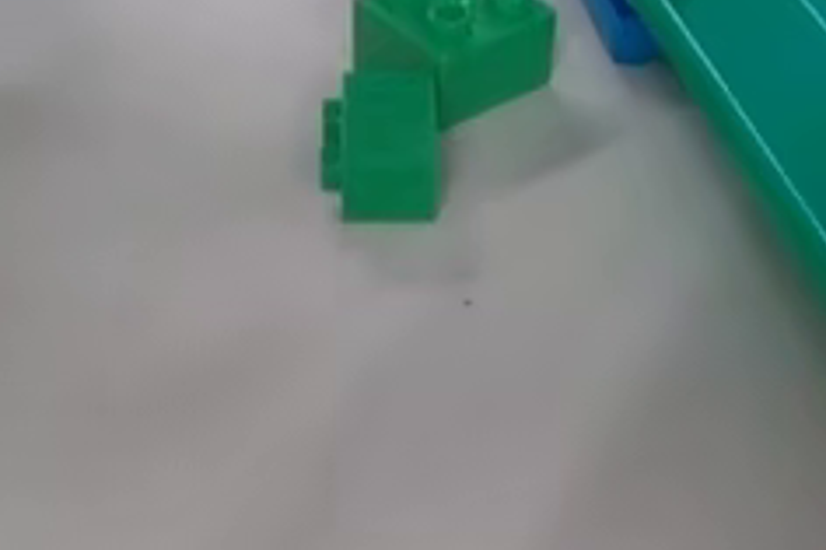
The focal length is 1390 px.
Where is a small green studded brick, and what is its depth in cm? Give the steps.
Position in the image: (379, 127)
Edges: (323, 147), (439, 147)
Apparent size = 439 - 323 = 116 px
Real size ≈ 2.4 cm
Distance = focal length * real size / apparent size = 1390 * 2.4 / 116 = 28.8 cm
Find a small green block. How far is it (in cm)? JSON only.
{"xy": [456, 19], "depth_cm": 30.1}
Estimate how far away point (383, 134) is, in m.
0.283
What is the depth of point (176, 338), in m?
0.272
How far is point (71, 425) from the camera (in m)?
0.258
